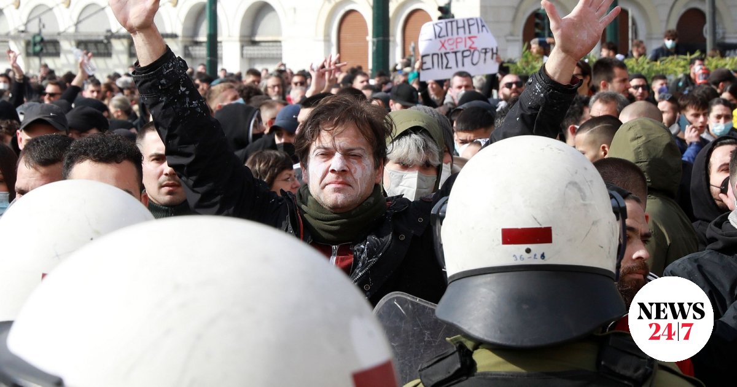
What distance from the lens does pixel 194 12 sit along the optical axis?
3469 cm

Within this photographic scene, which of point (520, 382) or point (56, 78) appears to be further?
point (56, 78)

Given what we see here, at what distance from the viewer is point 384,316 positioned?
82.5 inches

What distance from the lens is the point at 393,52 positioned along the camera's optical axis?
1190 inches

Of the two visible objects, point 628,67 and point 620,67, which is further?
point 628,67

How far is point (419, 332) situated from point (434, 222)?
291 millimetres

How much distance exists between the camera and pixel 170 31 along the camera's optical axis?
1378 inches

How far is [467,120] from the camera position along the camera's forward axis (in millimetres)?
6387

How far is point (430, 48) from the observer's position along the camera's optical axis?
9797 mm

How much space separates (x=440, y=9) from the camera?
51.6 feet

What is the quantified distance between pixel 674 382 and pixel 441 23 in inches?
328

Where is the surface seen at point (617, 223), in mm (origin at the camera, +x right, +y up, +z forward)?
(591, -71, 1888)

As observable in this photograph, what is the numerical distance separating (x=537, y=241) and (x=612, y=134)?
12.8 ft

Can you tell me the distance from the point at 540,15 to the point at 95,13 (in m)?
26.0

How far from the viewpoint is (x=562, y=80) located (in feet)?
9.74

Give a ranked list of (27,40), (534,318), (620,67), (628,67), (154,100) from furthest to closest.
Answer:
(27,40), (628,67), (620,67), (154,100), (534,318)

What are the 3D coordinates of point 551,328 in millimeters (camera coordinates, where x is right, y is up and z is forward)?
(382, -281, 1658)

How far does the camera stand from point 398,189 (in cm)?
408

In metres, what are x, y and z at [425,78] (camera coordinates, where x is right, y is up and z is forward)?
(0.70, 1.40, 9.75)

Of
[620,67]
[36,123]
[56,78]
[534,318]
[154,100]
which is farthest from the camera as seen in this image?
[56,78]

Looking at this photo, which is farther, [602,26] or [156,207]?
[156,207]

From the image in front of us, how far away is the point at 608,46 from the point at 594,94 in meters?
5.25

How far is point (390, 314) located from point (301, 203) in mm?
1063
